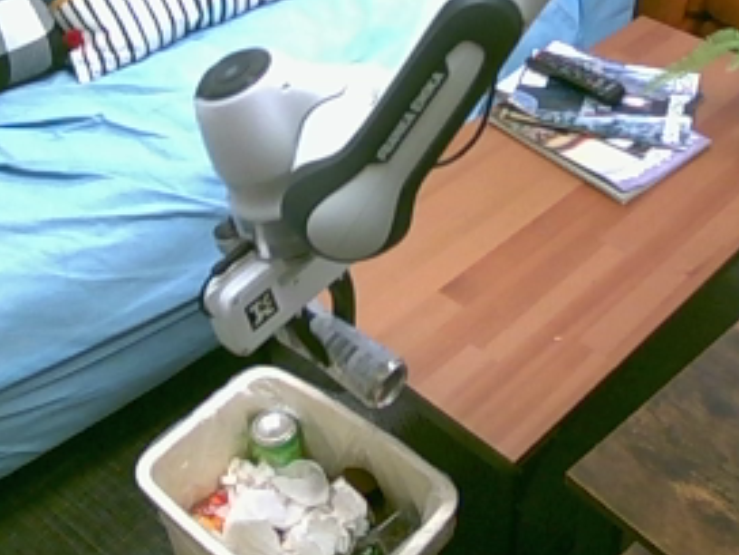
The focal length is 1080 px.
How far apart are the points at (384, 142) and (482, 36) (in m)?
0.107
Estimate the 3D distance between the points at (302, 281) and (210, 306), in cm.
9.3
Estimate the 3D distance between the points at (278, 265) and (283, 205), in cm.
7.4
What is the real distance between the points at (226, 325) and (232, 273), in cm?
4.5
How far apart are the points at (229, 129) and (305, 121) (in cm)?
6.3
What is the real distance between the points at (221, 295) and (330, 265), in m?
0.117
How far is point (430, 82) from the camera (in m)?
0.770
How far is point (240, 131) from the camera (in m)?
0.863
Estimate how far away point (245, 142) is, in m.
0.869
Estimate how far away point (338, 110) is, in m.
0.861
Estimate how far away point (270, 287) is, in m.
0.967
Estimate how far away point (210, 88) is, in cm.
86.8
